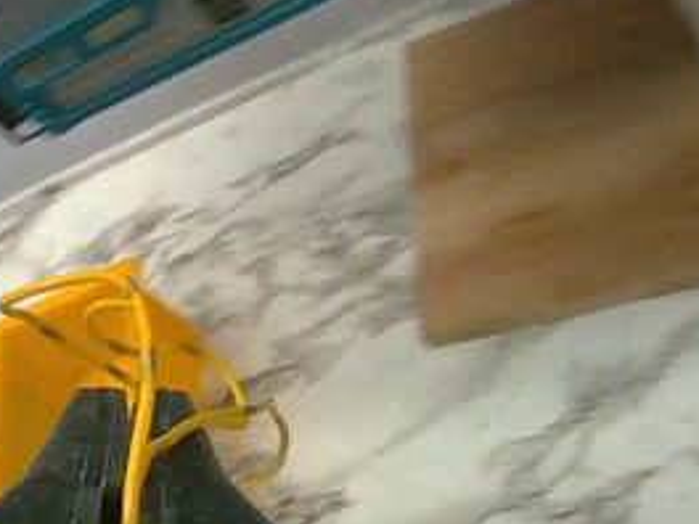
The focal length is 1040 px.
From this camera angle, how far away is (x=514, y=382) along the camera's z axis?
55.3 cm

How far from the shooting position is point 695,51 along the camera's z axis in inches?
23.05

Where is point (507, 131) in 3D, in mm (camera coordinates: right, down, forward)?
(88, -75, 619)

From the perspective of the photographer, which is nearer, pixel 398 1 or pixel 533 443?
pixel 533 443

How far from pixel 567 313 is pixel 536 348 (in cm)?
2.4

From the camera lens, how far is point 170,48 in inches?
14.40

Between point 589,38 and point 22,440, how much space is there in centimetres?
40.9

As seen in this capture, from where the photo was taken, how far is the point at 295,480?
0.58 meters

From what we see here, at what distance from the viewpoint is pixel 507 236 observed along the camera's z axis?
0.58 metres

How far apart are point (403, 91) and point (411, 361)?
0.20m

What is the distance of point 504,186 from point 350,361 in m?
0.13

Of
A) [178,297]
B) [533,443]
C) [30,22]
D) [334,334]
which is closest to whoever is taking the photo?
[30,22]

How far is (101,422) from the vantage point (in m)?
0.12

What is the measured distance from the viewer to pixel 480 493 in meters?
0.53

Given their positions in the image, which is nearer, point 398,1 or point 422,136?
point 422,136

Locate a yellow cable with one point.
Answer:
[120,303]

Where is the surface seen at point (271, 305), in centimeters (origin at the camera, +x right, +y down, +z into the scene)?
(-5.0, 2.8, 65.5)

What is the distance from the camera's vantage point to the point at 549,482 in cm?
51.7
